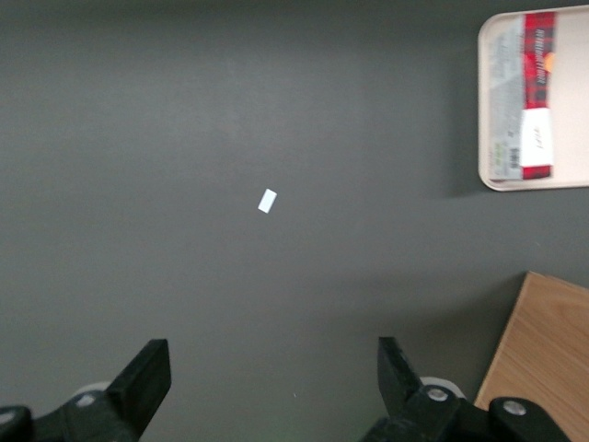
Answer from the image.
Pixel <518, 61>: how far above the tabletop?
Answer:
91 mm
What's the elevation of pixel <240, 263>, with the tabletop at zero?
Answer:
0 mm
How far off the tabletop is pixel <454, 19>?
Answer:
0 mm
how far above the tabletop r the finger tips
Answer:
443 mm
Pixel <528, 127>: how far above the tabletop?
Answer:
100 mm
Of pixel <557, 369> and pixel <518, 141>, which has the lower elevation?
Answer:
Pixel <518, 141>
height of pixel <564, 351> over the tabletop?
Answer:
132 mm
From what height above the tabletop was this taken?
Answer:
598 mm
